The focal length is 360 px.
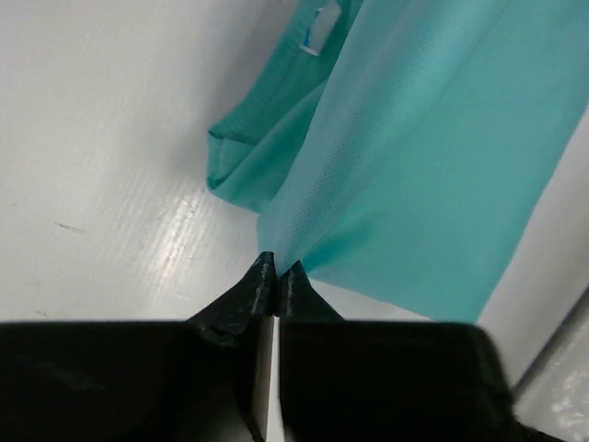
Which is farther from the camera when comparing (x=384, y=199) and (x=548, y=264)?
(x=548, y=264)

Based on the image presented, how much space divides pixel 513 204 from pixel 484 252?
4.1 cm

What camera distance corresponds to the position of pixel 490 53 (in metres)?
0.231

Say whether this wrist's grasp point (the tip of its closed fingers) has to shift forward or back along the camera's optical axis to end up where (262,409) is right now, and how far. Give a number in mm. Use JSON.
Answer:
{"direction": "back", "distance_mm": 75}

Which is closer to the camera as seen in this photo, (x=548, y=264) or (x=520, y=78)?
(x=520, y=78)

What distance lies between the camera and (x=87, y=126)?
207 mm

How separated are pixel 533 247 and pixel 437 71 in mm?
215

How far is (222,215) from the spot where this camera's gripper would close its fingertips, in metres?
0.097

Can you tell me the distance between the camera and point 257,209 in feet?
0.768

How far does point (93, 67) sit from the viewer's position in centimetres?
19.8

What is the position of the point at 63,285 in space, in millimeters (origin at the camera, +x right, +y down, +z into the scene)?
(-149, 40, 231)

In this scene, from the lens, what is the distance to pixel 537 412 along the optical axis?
33.1 cm

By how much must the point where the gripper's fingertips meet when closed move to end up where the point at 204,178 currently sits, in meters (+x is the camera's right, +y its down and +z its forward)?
(-0.050, -0.045, 0.076)

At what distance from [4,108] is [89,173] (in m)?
0.053

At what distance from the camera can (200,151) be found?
220 mm

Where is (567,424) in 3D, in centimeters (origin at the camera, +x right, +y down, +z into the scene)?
(26.0, 19.0, 34.2)

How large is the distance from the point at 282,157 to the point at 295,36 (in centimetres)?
7.0

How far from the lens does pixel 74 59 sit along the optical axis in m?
0.196

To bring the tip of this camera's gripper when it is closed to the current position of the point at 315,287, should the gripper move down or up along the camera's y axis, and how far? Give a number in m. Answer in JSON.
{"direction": "down", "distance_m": 0.029}

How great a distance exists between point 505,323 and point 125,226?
0.993 ft

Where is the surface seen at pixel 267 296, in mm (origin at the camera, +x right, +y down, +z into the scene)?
(-8, 20, 101)

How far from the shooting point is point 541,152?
25.8 centimetres

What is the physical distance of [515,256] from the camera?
28.1cm

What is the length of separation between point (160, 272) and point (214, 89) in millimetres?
121

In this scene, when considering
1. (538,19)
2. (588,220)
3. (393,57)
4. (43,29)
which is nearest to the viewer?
(393,57)

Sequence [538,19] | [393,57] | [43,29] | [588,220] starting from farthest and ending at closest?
[588,220] > [538,19] > [43,29] > [393,57]

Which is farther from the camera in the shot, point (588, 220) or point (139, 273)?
point (588, 220)
